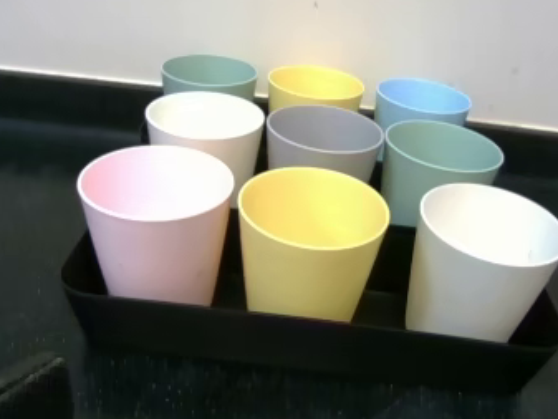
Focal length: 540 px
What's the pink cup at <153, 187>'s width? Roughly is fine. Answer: 7 centimetres
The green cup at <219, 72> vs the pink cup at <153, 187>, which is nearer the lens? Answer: the pink cup
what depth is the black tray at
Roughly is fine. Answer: 29 centimetres
